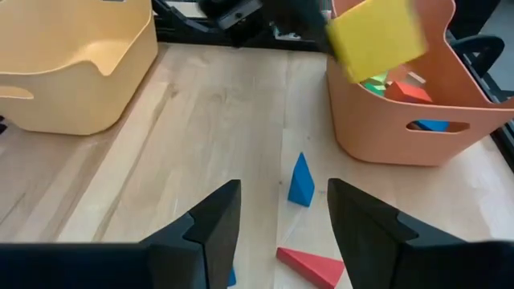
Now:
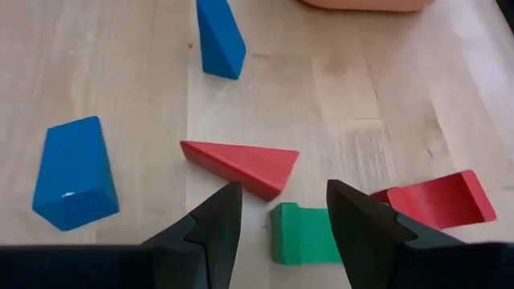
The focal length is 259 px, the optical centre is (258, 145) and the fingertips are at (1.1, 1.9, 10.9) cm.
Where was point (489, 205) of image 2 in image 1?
out of view
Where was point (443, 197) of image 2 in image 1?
out of view
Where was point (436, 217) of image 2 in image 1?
out of view
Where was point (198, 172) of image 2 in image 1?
[282, 266]
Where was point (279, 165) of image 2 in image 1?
[333, 270]
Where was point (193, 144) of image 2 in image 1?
[284, 249]
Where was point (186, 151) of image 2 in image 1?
[279, 253]
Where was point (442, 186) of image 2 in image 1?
out of view
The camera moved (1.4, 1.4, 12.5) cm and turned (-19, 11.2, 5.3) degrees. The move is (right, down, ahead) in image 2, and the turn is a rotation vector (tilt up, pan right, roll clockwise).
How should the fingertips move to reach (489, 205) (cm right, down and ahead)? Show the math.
Match in image 1: out of view, so can't triangulate
Depth by eye ≈ 14.3 cm
Right of the camera = (x - centre x) * depth / focal length = (489 - 258) * 14.3 / 259 = 12.8 cm
Down from the camera = (y - centre y) * depth / focal length = (205 - 145) * 14.3 / 259 = 3.3 cm
From the fingertips = (right, down, depth) - fingertips = (12.8, 3.3, 14.3) - (1.1, 1.9, 10.9) = (11.7, 1.4, 3.4) cm
Between the fingers? no
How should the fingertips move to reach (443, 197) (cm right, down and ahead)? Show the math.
Match in image 1: out of view, so can't triangulate
Depth by eye ≈ 15.5 cm
Right of the camera = (x - centre x) * depth / focal length = (443 - 258) * 15.5 / 259 = 11.1 cm
Down from the camera = (y - centre y) * depth / focal length = (197 - 145) * 15.5 / 259 = 3.1 cm
From the fingertips = (right, down, depth) - fingertips = (11.1, 3.1, 15.5) - (1.1, 1.9, 10.9) = (10.0, 1.2, 4.6) cm
Between the fingers? no
